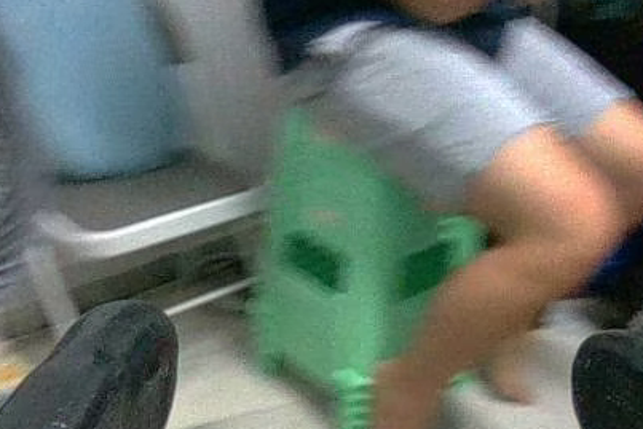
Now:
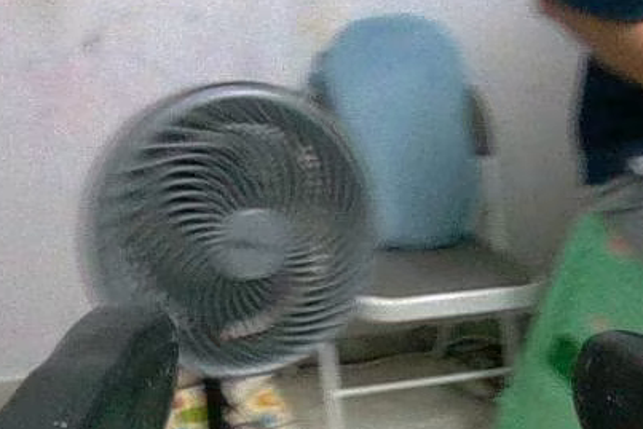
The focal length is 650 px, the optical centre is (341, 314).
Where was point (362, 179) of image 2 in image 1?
[3, 91]
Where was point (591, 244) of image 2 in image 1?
[298, 136]
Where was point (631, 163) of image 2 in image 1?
[311, 45]
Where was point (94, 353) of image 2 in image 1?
on the gripper
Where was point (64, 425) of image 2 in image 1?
on the gripper
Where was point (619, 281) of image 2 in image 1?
[330, 166]
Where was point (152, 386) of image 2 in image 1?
on the gripper
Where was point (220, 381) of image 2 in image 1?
out of view
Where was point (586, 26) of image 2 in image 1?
out of view
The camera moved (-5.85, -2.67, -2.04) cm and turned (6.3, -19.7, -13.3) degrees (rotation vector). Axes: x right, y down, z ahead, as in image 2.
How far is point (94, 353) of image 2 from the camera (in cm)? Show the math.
Match in image 1: it moves with the camera, so can't triangulate
Depth by eye ≈ 7.7 cm
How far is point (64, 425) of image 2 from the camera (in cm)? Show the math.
Match in image 1: it moves with the camera, so can't triangulate
Depth by eye ≈ 6.3 cm
